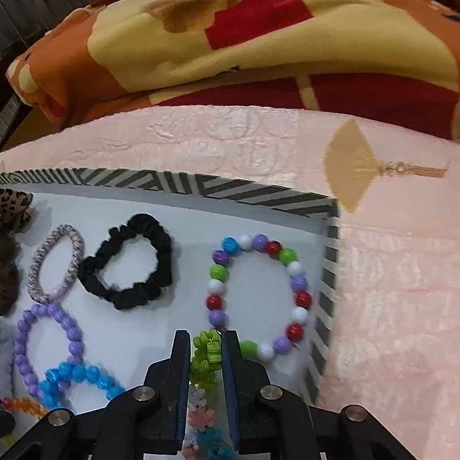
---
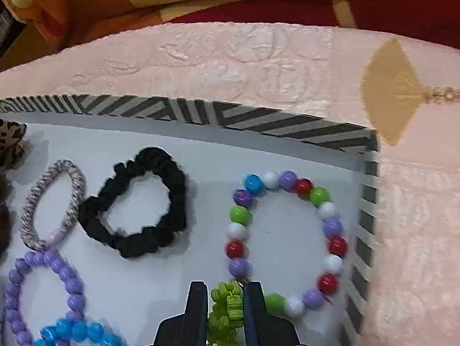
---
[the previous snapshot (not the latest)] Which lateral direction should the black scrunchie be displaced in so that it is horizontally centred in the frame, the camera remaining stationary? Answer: right
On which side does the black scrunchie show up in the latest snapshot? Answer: left
